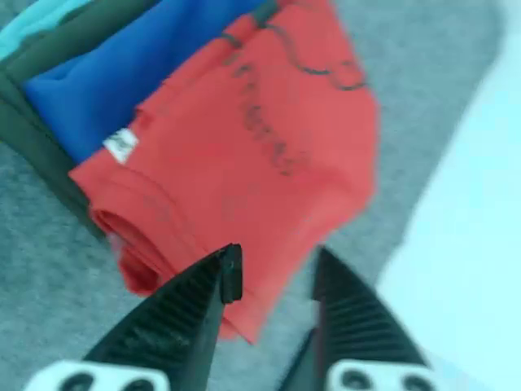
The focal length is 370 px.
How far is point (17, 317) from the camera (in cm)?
19.8
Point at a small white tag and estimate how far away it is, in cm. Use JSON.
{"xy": [120, 146], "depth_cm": 14.6}
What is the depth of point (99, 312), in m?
0.228
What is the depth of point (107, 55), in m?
0.143
